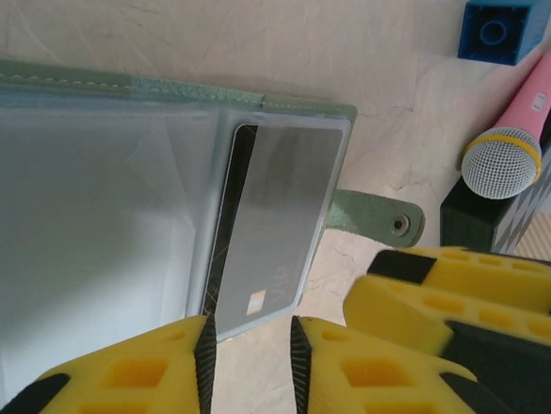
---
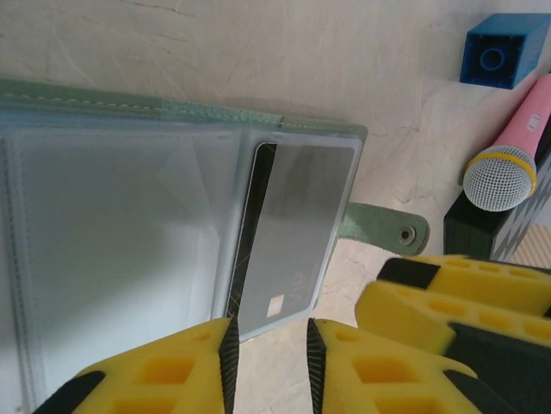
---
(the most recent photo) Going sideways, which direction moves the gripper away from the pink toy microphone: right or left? left
